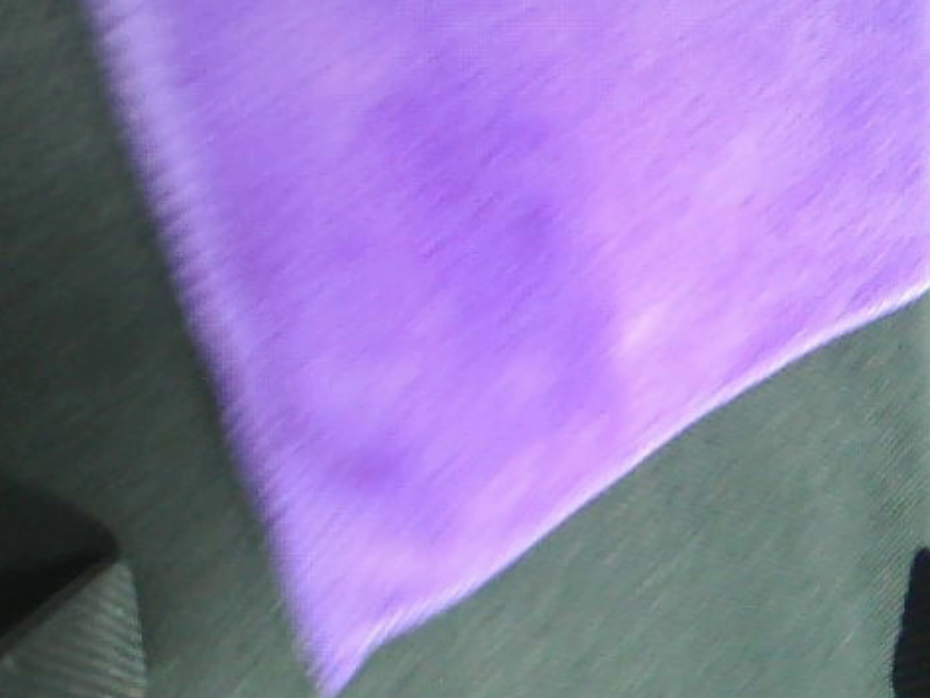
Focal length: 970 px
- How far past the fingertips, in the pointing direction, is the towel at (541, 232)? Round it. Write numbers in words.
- five centimetres
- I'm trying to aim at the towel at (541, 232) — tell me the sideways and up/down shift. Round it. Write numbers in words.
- right: zero centimetres / up: four centimetres
